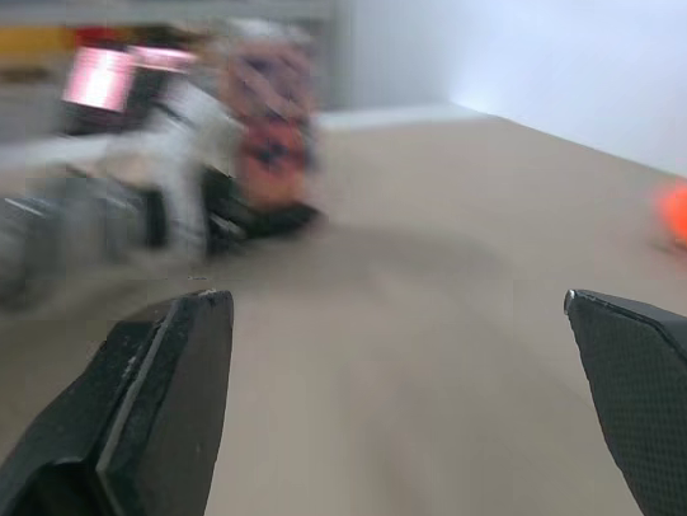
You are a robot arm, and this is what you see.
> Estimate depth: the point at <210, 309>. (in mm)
82 millimetres
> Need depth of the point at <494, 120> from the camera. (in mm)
787 millimetres
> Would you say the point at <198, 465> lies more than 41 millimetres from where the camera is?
yes
